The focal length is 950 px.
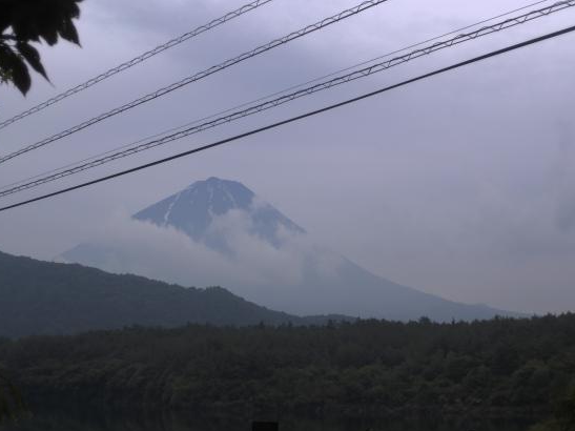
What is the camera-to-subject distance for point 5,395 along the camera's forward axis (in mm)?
21678

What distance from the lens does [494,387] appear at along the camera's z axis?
68.5 metres

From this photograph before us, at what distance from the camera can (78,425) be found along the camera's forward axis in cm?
5449

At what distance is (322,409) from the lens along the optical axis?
237ft

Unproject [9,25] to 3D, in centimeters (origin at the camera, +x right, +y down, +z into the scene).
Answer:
(-150, -103, 514)

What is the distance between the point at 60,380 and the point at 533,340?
3744 cm

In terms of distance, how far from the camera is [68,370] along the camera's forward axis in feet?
256

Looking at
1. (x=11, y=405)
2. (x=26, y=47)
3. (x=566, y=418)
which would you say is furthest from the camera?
(x=566, y=418)

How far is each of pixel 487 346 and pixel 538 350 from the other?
6354mm

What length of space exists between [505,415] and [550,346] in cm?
1149

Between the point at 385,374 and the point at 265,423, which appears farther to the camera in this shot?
the point at 385,374

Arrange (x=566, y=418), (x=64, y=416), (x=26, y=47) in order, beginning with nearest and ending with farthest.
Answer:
1. (x=26, y=47)
2. (x=566, y=418)
3. (x=64, y=416)

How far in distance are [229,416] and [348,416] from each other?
10117 millimetres

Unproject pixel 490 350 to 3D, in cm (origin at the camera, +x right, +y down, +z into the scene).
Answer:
(1580, 1052, 7435)

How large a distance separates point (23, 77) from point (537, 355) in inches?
2690

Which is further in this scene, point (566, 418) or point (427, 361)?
point (427, 361)

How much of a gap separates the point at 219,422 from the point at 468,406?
17.7 m

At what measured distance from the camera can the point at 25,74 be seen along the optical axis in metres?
5.29

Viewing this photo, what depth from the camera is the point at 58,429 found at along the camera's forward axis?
166 feet

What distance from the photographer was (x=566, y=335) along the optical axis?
76.5 meters

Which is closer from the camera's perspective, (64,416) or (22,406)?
(22,406)

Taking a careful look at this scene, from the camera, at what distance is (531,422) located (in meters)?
59.5

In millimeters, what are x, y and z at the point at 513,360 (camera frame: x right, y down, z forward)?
(16445, 10520, 69480)
